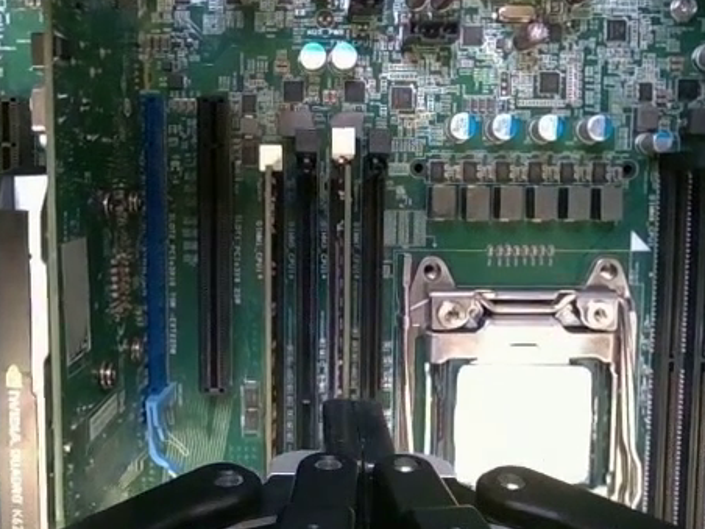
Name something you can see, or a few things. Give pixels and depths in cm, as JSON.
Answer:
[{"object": "square processor socket", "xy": [523, 379], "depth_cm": 19.6}]

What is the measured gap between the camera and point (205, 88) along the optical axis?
18.4 centimetres

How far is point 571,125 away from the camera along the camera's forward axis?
194 mm

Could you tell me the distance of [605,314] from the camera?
7.76 inches

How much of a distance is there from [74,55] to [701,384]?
0.21m

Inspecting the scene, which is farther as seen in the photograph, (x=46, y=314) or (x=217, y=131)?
(x=217, y=131)

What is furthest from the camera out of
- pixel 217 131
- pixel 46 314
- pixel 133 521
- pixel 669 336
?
pixel 669 336

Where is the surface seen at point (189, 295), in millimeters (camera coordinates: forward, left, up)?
(190, 51, -10)

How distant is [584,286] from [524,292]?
0.065 feet

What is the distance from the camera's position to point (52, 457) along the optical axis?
4.83 inches

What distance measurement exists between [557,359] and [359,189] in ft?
0.27

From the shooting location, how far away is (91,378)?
13.7 centimetres

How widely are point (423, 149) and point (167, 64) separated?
0.273 ft

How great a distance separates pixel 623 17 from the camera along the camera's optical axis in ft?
0.63

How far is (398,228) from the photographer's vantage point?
193mm

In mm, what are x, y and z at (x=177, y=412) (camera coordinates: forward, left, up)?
(195, 56, -47)

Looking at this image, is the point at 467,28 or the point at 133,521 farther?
the point at 467,28

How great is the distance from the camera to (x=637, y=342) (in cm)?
20.4
